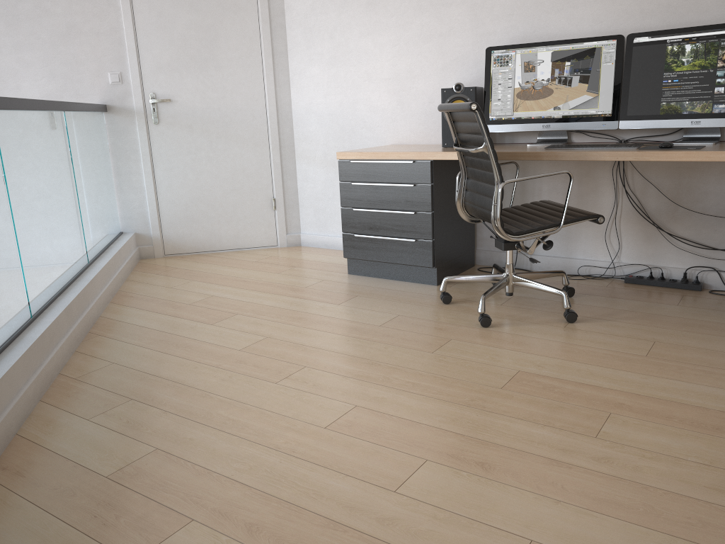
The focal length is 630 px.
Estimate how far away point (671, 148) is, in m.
2.843
